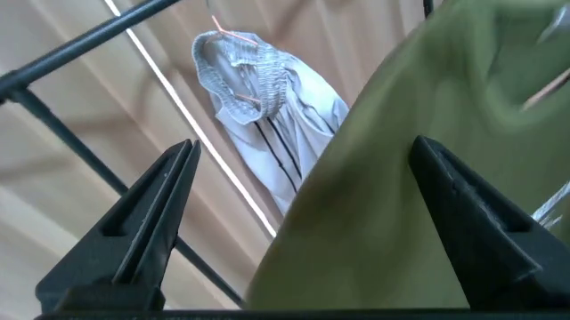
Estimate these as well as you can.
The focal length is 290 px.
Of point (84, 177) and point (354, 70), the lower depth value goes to point (84, 177).
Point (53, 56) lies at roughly 39 cm from the camera.
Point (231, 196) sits 84 cm from the camera.
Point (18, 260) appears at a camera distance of 70 cm.
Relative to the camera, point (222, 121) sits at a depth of 67 cm.
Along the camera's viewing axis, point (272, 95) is 42 cm out.
